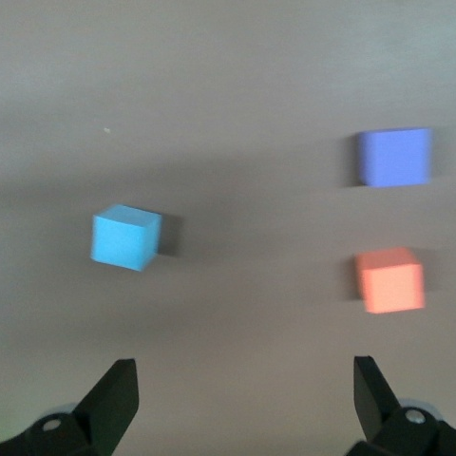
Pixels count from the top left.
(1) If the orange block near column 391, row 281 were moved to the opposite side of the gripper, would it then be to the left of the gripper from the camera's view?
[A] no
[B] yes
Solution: B
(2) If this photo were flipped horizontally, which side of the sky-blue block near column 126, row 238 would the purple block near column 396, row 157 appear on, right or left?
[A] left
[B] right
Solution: A
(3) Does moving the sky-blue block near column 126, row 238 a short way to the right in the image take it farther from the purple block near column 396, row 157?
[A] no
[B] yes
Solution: A
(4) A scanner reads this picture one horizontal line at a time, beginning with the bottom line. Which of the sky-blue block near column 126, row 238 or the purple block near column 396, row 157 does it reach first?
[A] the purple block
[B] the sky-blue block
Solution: B
